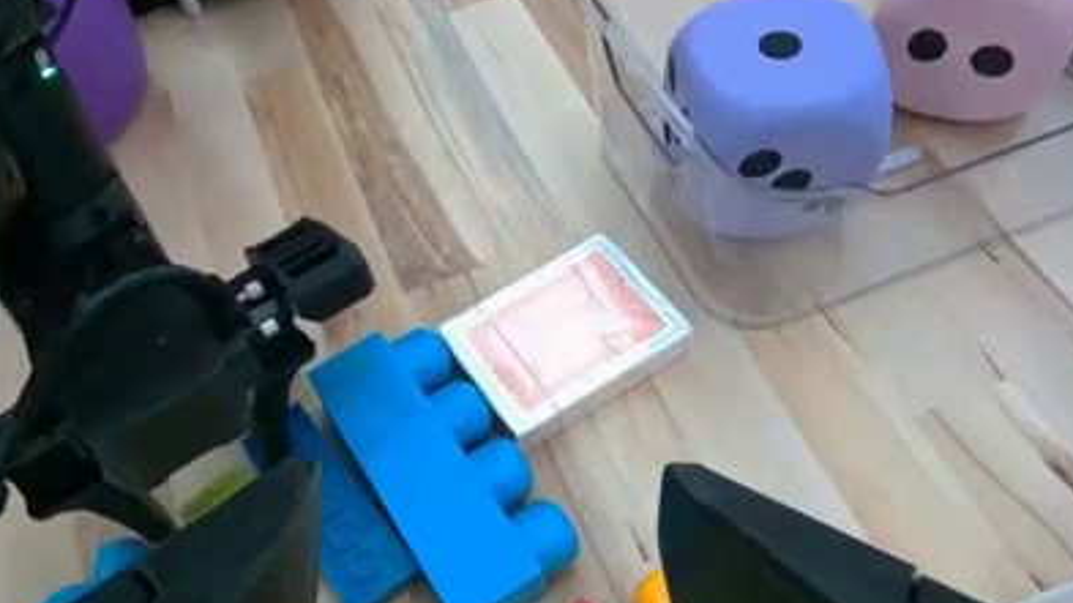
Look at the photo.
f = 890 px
breadth of the pink-white card = 88 millimetres
the purple die camera depth = 357 millimetres
estimated depth of the pink-white card = 387 millimetres
